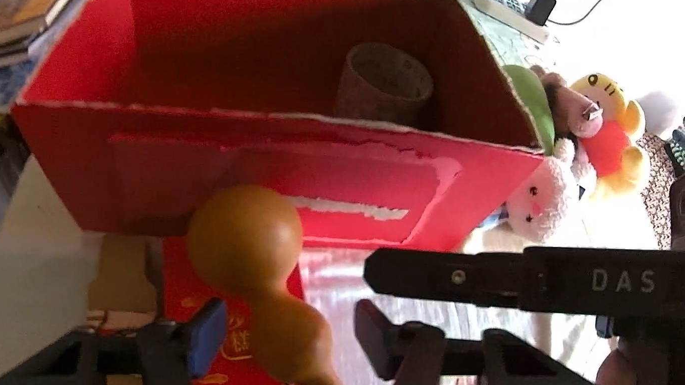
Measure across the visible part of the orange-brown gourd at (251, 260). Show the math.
Actual size ≈ 9.6 cm
Edge pixels: (228, 188), (292, 383)
Size in pixels = √((292 − 228)² + (383 − 188)²) = 205 px
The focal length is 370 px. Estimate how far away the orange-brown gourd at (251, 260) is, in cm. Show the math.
Depth = focal length × actual size / size in pixels = 370 × 9.6 / 205 = 17.3 cm
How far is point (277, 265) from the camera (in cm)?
17.5
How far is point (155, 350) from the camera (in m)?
0.084
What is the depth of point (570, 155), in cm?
28.4
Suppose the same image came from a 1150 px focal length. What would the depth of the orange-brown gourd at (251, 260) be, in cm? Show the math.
Depth = focal length × actual size / size in pixels = 1150 × 9.6 / 205 = 53.9 cm
